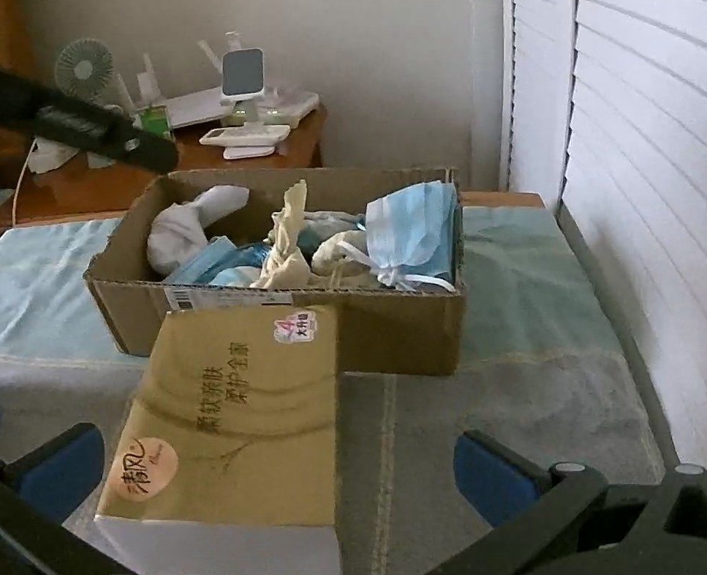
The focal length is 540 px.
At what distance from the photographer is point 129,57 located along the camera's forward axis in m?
0.921

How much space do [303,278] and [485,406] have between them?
0.417ft

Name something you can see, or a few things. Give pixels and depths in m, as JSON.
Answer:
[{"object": "tissue pack", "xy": [238, 426], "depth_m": 0.215}]

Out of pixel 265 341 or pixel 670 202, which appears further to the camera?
pixel 670 202

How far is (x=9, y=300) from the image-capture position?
1.344ft

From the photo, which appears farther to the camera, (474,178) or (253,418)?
(474,178)

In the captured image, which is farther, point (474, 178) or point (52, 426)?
point (474, 178)

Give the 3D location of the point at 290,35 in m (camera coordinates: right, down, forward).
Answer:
(-0.101, -0.451, 0.901)

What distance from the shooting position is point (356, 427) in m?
0.286

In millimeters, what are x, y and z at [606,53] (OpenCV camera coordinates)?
(197, -176, 358)

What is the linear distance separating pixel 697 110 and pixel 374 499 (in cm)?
26.3

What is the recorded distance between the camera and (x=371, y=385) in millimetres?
312

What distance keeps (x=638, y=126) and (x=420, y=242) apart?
18.3 centimetres

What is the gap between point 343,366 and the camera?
0.319m

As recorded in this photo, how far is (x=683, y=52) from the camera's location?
24.3cm

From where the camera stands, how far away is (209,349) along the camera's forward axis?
0.255 meters

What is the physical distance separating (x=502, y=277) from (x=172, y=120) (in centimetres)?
68.3

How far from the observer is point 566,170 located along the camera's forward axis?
0.491 m
